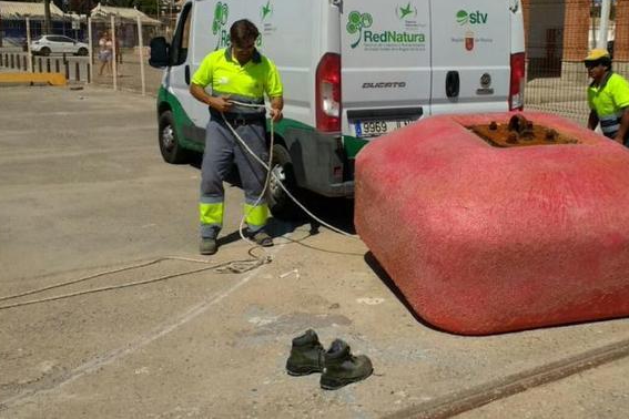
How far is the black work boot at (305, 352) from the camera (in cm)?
364.8
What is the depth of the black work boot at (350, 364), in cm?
357.0
